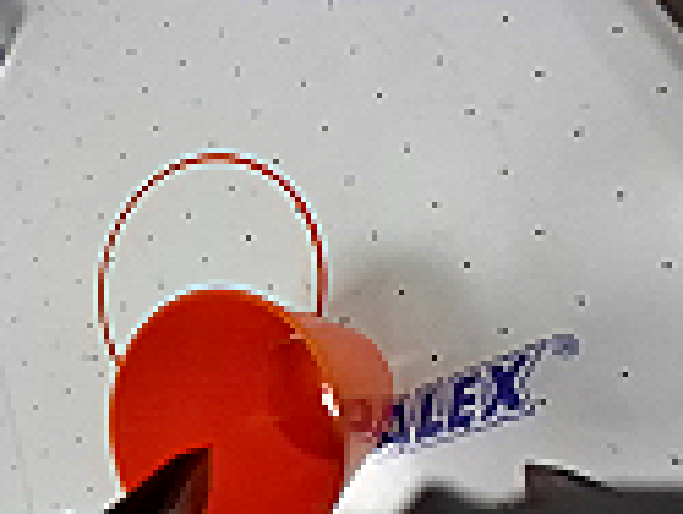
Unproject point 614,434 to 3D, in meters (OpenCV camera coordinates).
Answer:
(0.082, 0.054, 0.159)

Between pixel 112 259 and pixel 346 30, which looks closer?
pixel 346 30

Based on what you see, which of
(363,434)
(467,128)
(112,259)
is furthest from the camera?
(112,259)

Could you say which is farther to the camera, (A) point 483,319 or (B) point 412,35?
(B) point 412,35

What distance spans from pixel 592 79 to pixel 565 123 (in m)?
0.016

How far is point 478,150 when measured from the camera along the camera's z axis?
0.604ft

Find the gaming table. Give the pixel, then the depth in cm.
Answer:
[494, 177], 18.1 cm

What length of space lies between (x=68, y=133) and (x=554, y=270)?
0.255 meters

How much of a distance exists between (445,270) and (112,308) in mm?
164

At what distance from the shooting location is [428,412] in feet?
0.589

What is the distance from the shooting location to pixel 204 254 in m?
0.223

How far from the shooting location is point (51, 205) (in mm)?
266

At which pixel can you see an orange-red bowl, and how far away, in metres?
(237, 396), 0.181 metres

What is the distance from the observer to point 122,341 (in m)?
0.235

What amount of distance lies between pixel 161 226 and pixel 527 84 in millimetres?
168

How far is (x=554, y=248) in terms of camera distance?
0.172m

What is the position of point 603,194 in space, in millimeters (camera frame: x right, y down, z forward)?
(84, -20, 168)

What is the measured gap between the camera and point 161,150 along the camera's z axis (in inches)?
9.44

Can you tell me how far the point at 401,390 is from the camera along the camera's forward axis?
184 mm
